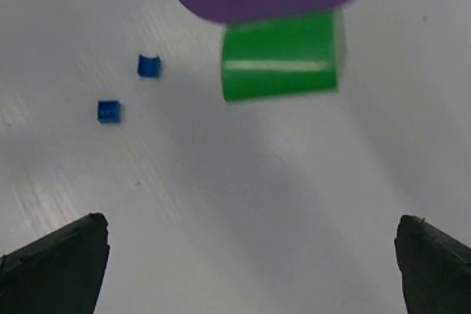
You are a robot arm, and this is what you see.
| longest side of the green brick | 3.3 cm |
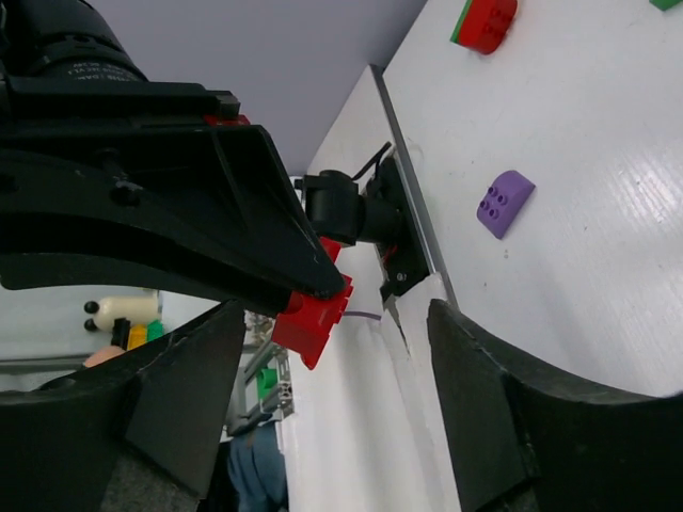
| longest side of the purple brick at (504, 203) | 5.8 cm |
